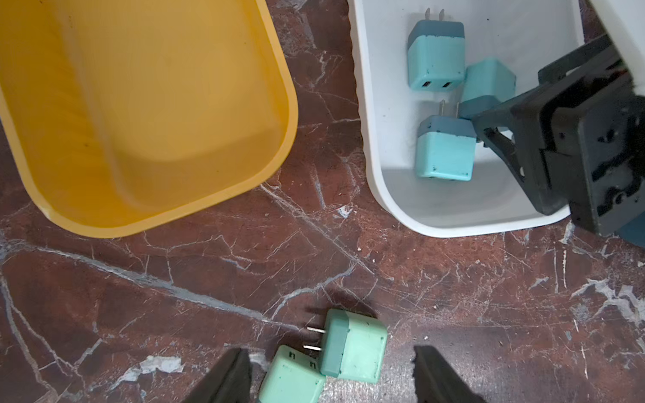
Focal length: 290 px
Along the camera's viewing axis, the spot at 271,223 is 24.1 centimeters out.
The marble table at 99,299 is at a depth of 23.0 centimeters.
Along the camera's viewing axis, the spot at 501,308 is 25.3 centimeters out.
